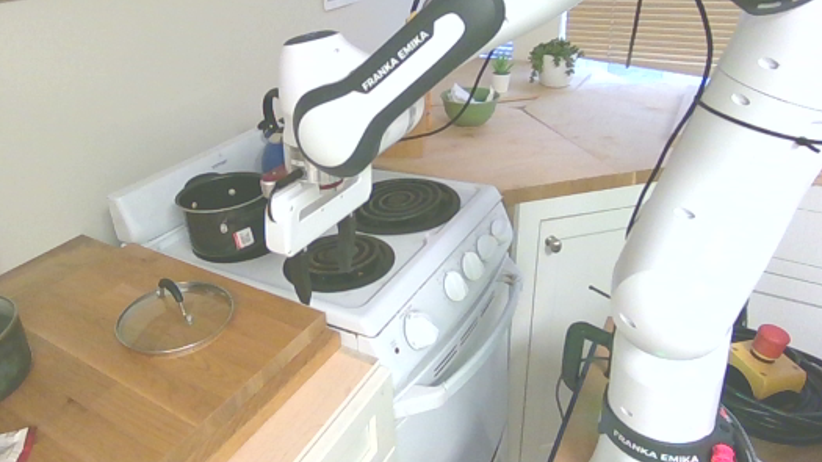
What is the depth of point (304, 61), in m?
0.723
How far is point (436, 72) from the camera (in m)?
0.581
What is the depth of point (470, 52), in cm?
56.9
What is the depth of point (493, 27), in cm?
55.8
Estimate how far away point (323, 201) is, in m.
0.812
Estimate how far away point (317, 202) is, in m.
0.801
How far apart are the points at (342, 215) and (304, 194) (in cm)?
9.6
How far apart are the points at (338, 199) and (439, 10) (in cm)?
33.7
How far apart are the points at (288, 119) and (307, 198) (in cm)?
9.9
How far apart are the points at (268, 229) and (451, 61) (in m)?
0.316
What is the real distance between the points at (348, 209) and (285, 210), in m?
0.137
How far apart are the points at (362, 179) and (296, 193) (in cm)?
14.0
